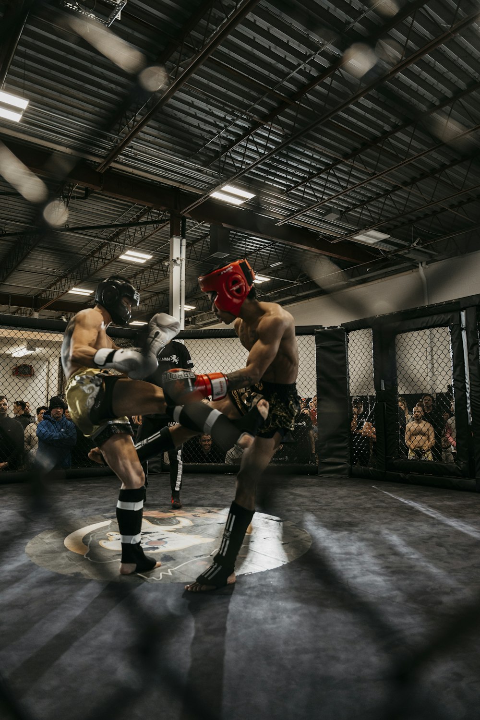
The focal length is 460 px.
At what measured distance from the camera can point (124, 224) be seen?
810 cm

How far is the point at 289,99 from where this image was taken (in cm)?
559

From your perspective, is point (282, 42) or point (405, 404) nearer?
point (282, 42)

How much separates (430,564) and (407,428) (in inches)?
108

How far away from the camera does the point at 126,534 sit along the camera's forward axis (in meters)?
2.00

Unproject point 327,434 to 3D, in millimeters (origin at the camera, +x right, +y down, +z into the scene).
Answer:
(947, 807, 4938)

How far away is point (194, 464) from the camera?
511cm

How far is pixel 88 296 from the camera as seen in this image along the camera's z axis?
14023 millimetres

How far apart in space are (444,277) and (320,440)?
19.1 ft

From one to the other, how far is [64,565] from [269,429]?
1.12 meters

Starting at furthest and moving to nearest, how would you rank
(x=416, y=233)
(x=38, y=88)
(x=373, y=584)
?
(x=416, y=233) > (x=38, y=88) > (x=373, y=584)

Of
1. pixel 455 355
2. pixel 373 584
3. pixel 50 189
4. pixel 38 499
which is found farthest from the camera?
pixel 50 189

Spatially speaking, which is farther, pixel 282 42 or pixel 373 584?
pixel 282 42

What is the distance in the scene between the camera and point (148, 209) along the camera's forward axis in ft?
28.3

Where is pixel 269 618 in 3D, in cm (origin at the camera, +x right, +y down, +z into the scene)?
(10, 87, 154)

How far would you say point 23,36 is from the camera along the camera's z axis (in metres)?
4.70

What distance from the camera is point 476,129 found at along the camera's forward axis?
6000mm

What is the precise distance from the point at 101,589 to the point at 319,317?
10502 millimetres

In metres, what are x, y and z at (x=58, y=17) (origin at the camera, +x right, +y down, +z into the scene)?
(-1.75, -3.31, 4.41)

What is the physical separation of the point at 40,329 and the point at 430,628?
423 cm

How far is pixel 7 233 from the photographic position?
943cm

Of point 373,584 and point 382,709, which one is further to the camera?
point 373,584

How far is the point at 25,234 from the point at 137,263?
2.95 m
